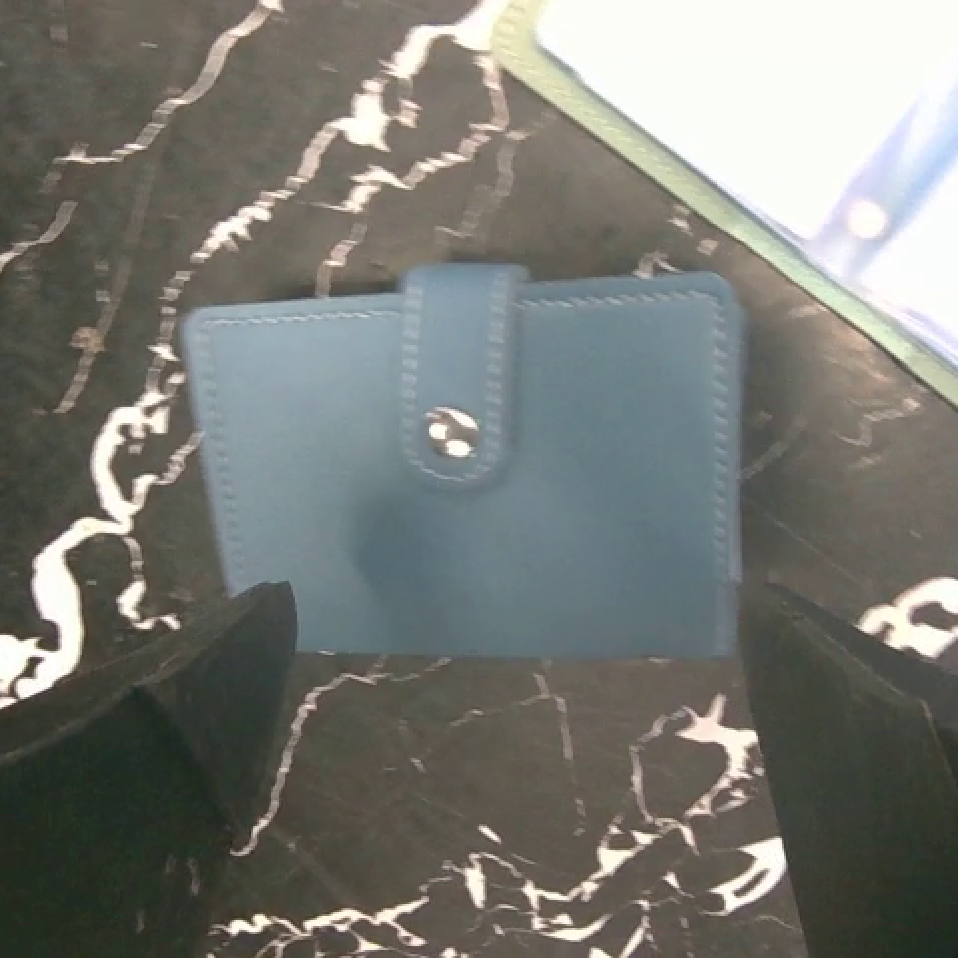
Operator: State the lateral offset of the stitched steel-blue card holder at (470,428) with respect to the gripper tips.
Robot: Should be 0.8 cm to the left.
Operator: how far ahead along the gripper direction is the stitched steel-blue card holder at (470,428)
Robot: Looks like 3.1 cm.
